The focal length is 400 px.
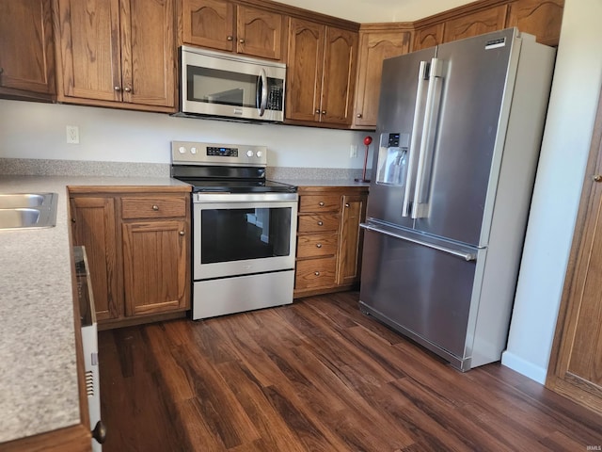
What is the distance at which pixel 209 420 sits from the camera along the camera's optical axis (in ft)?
5.52

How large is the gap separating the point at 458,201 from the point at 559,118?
63 cm

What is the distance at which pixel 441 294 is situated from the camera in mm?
2234

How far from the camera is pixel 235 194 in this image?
2.53m

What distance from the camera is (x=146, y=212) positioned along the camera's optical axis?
7.64ft

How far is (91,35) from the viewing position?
2221 mm

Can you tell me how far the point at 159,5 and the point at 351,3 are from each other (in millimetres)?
1414

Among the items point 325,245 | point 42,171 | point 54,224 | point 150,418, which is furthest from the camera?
point 325,245

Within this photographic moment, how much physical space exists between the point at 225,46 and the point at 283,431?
2.26m

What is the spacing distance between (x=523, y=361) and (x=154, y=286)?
2177 mm

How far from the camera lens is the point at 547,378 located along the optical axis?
207cm

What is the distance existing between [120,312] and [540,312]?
7.77ft

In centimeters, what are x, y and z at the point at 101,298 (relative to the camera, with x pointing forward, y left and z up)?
(231, 116, -42)

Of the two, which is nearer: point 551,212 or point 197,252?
point 551,212

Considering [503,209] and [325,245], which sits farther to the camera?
[325,245]

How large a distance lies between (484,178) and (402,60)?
0.92 meters

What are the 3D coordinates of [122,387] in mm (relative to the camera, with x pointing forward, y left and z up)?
(1869, 839, -759)

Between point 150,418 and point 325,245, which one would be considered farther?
point 325,245

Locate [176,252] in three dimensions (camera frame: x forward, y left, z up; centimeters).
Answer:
(247, 77, -17)

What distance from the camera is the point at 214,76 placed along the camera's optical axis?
2553mm

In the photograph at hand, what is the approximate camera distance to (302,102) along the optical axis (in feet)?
9.66

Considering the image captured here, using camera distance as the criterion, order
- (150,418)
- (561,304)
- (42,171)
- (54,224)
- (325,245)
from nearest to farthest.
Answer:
1. (54,224)
2. (150,418)
3. (561,304)
4. (42,171)
5. (325,245)

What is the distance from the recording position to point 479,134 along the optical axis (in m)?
1.99
